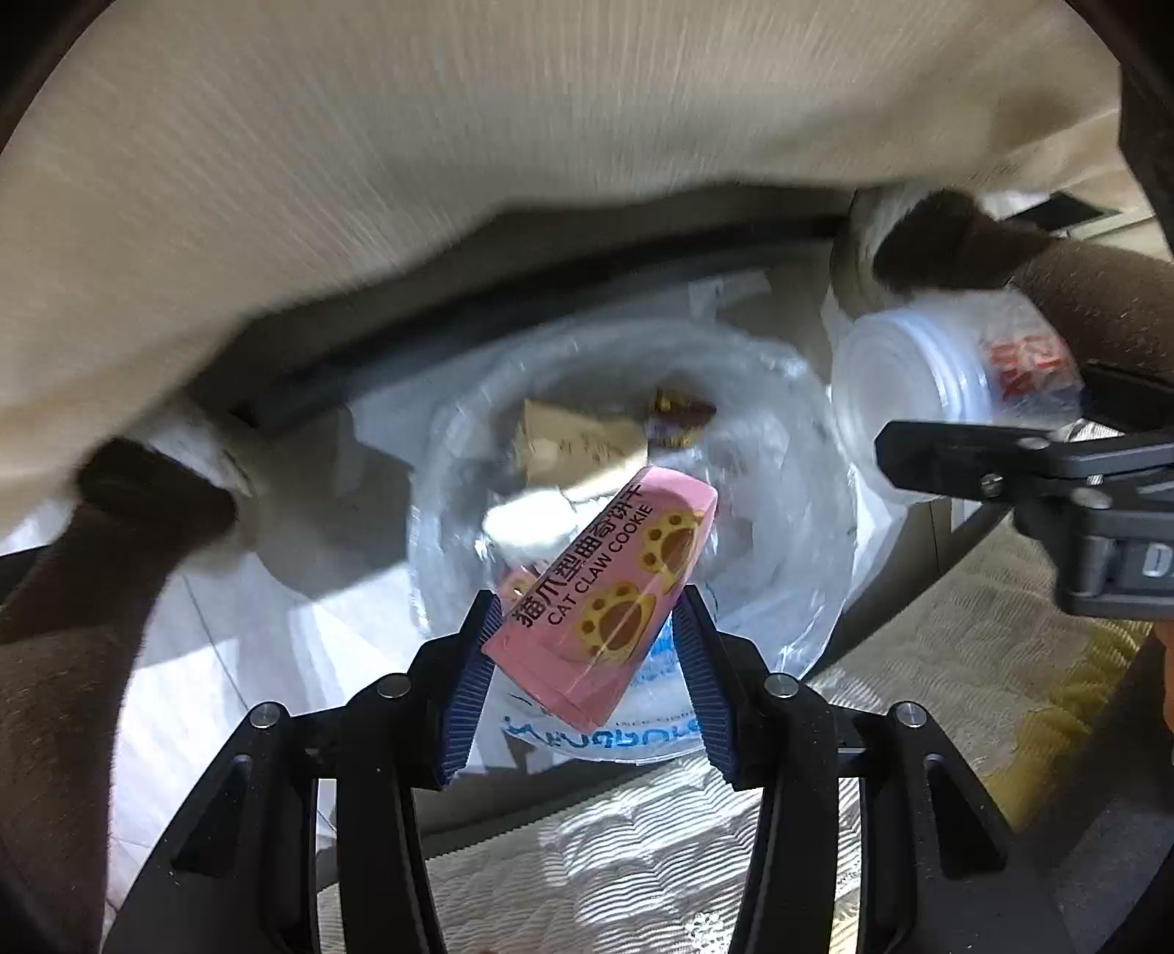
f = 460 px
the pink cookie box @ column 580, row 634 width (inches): 1.1
